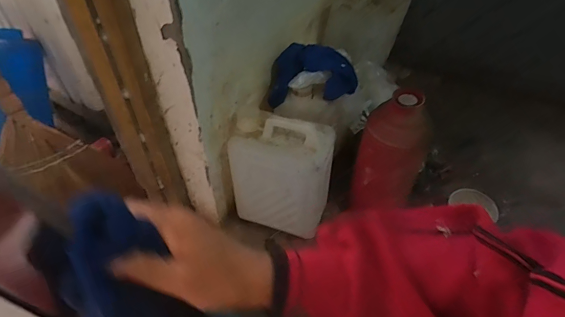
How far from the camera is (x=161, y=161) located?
0.849 metres

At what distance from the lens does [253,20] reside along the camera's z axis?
824 millimetres

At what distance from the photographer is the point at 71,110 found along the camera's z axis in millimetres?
1247

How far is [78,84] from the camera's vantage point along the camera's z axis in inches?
43.51

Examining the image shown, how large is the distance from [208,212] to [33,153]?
0.469 meters

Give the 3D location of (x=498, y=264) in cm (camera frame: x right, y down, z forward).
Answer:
(15.8, 7.8, 27.4)

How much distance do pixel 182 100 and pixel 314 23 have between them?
67.9 cm

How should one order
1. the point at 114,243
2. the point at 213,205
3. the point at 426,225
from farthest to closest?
the point at 213,205
the point at 426,225
the point at 114,243

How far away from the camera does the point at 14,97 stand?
923 millimetres

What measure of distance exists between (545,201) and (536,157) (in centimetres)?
15.1

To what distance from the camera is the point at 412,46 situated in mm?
1455

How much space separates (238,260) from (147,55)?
0.542m

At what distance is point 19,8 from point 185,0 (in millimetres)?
662

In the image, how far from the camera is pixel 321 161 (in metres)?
0.808

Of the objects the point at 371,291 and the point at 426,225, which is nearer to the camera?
the point at 371,291

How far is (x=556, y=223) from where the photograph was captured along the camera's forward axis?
1131 millimetres

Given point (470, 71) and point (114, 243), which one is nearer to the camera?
point (114, 243)

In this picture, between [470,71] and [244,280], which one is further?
[470,71]

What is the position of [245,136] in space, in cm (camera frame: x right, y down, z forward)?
(-8.5, -5.0, 85.6)

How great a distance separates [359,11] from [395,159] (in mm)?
521

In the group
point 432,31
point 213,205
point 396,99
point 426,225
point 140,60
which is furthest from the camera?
point 432,31

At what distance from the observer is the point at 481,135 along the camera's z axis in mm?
1304

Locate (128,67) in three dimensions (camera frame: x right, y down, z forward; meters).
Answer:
(-0.276, -0.163, 0.672)
